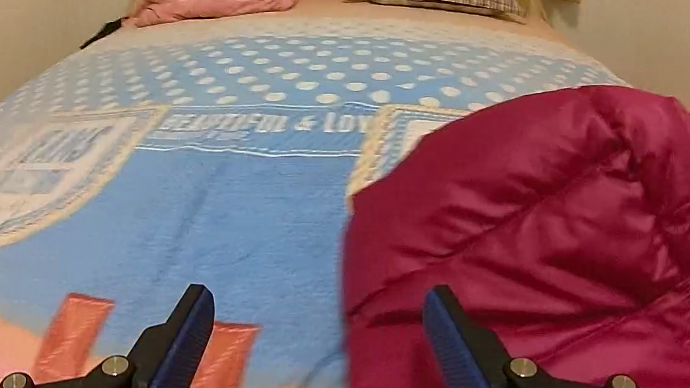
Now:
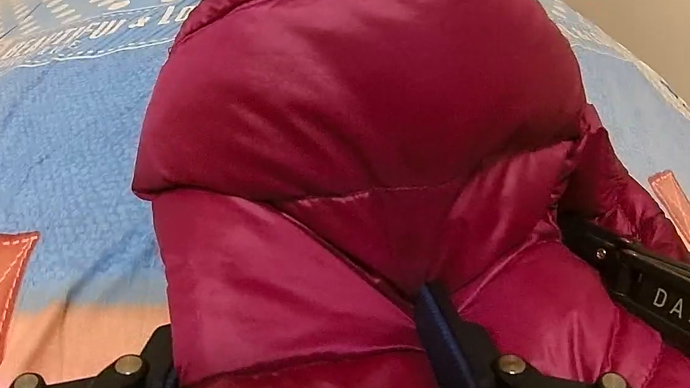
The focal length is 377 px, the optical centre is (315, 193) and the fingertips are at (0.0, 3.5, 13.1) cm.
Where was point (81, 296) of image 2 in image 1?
[313, 383]
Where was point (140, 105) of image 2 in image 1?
[333, 221]
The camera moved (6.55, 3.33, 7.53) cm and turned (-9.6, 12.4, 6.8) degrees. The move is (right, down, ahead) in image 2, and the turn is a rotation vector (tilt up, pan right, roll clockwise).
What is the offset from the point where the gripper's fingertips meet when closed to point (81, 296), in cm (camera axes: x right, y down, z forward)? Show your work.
Match in image 1: (313, 383)
Lens distortion: too large to triangulate
Estimated depth ≈ 13.5 cm
Right of the camera ≈ -10.1 cm
Down from the camera ≈ 4.4 cm
Offset = (right, down, depth) − fingertips = (-10.1, 4.4, 13.5) − (0.0, 3.5, 13.1) = (-10.1, 0.9, 0.4) cm
Between the fingers? no
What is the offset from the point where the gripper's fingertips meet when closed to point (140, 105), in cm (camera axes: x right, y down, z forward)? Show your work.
Match in image 1: (333, 221)
Lens distortion: too large to triangulate
Estimated depth ≈ 23.1 cm
Right of the camera ≈ -11.9 cm
Down from the camera ≈ -6.0 cm
Offset = (right, down, depth) − fingertips = (-11.9, -6.0, 23.1) − (0.0, 3.5, 13.1) = (-11.9, -9.5, 10.0) cm
Between the fingers? no
